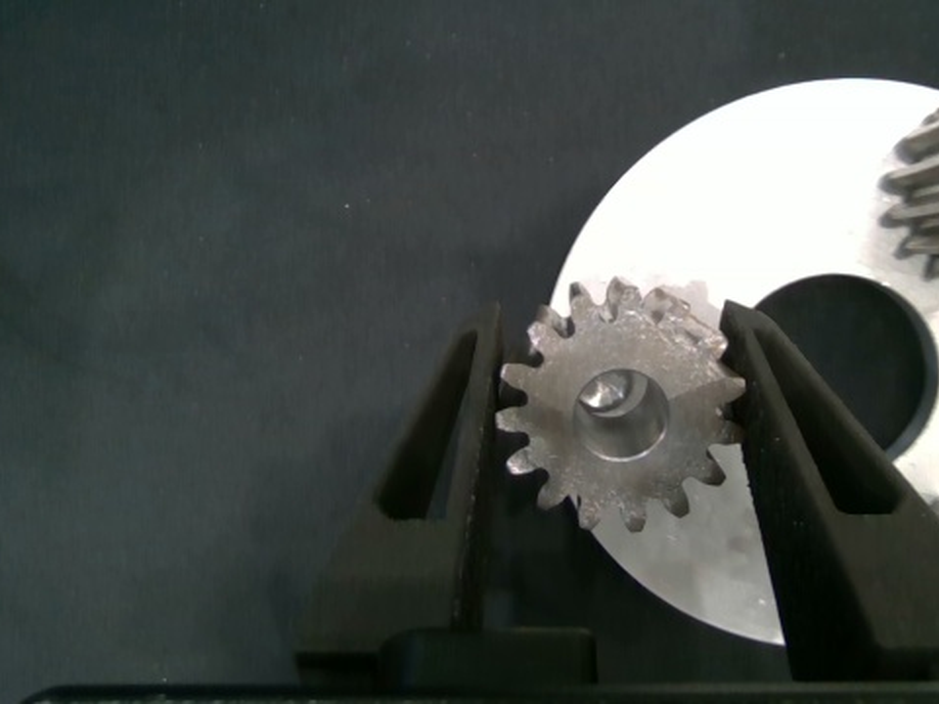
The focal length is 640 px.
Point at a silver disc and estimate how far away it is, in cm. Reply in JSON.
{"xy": [744, 208], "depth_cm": 15.3}
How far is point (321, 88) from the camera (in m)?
0.166
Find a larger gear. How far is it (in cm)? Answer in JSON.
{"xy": [601, 437], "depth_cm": 11.0}
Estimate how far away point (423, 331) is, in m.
0.171
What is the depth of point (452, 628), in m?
0.066
